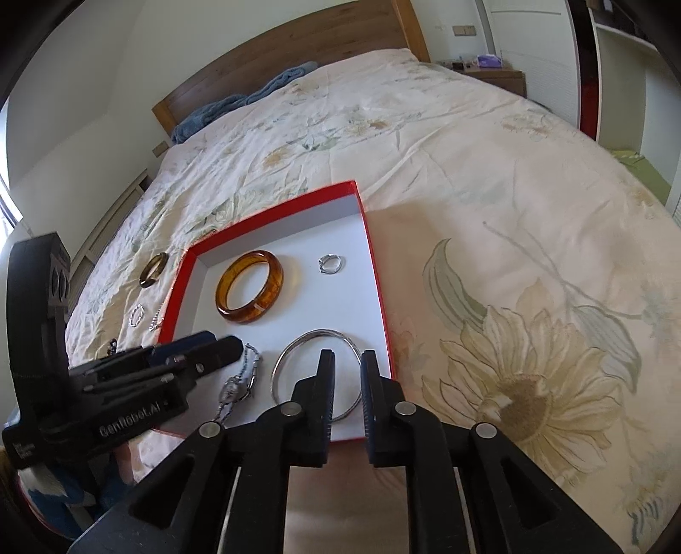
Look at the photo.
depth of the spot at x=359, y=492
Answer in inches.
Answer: 4.6in, roughly.
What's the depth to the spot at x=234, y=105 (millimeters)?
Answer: Close to 1099mm.
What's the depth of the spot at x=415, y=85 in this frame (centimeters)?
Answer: Its depth is about 55.1cm.
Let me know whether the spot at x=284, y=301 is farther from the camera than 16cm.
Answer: yes
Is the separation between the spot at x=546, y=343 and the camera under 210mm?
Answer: yes
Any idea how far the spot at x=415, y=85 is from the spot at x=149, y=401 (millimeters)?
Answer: They're about 828mm apart.
